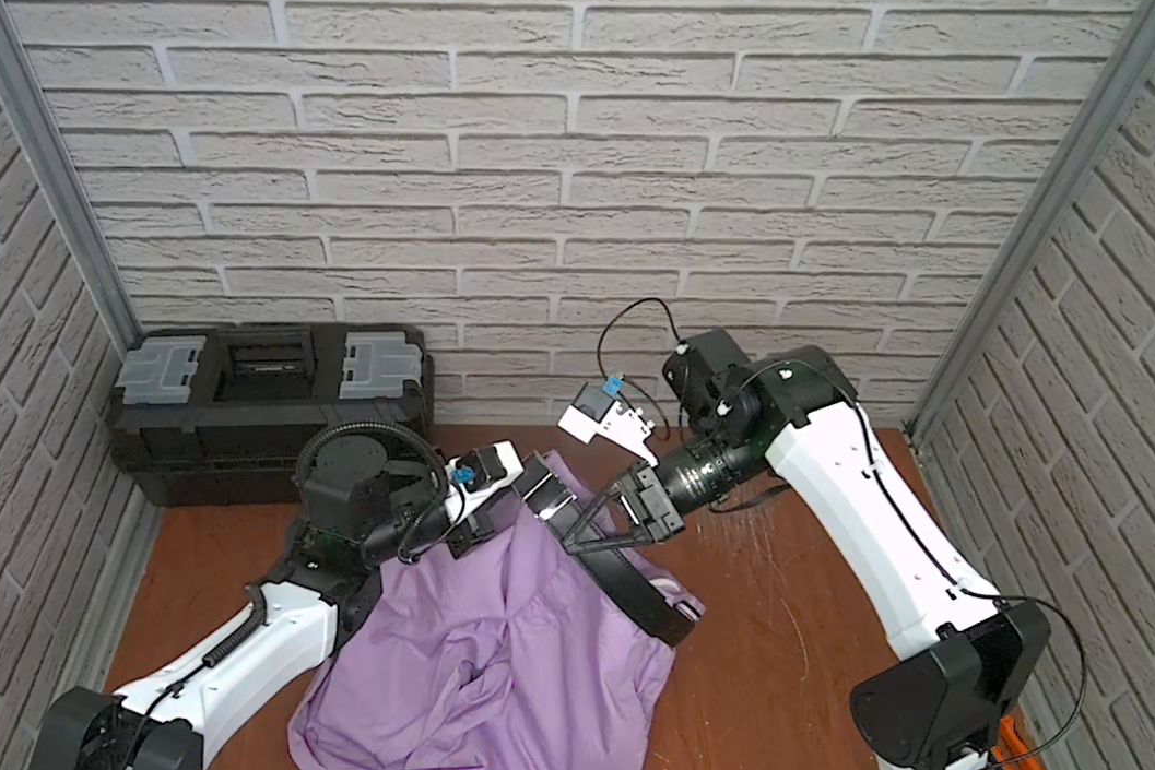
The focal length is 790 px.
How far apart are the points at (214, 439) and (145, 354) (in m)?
0.169
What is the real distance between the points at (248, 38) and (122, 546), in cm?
68.9
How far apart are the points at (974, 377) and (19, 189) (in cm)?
127.0
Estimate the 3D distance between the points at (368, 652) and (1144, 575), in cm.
84.6
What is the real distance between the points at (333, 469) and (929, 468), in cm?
101.2
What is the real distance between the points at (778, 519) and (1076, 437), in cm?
35.8
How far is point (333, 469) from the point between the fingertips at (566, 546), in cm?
21.6
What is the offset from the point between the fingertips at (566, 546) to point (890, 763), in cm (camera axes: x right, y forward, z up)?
21.9, -14.5, -14.6
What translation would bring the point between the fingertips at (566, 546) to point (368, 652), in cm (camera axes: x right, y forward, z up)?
-21.5, 22.1, -13.7
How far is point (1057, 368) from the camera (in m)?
0.971
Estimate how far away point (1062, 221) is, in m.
0.966
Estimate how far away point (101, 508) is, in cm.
109.5
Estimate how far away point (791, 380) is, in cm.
58.7
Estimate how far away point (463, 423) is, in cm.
122.7
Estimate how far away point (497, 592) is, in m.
0.845
